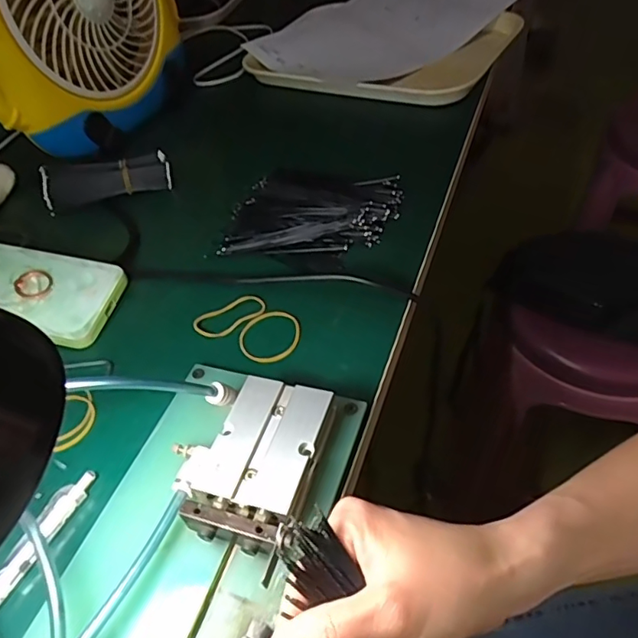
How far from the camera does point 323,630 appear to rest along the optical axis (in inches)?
8.44

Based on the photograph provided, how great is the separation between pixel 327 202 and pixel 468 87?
22.8cm

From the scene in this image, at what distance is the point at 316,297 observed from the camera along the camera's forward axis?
15.74 inches

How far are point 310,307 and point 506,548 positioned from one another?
0.689 ft

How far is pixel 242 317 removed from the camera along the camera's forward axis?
1.303 feet

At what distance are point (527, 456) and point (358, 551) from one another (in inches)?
29.01

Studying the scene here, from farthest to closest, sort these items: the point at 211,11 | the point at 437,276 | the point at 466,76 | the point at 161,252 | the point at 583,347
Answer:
the point at 437,276 > the point at 211,11 > the point at 583,347 > the point at 466,76 > the point at 161,252

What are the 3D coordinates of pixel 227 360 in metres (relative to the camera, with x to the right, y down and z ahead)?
(-0.063, 0.029, 0.373)

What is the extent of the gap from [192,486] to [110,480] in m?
0.071

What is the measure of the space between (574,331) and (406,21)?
462mm

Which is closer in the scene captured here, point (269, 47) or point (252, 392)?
point (252, 392)

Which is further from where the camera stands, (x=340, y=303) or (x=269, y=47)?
(x=269, y=47)

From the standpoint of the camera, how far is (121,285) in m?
0.425

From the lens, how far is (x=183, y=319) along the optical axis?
408mm

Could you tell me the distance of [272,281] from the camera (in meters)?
0.411

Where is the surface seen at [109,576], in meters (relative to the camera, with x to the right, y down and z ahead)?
(-0.103, 0.127, 0.268)

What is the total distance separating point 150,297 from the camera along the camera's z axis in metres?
0.432

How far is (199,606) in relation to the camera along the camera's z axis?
0.865 ft

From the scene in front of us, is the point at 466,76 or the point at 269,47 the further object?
the point at 269,47

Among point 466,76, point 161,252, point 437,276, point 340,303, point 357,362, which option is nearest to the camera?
point 357,362

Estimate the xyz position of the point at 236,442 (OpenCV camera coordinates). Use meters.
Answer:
(-0.045, 0.067, 0.296)

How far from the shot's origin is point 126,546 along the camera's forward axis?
279 millimetres

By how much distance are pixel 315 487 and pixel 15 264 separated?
30.8 centimetres
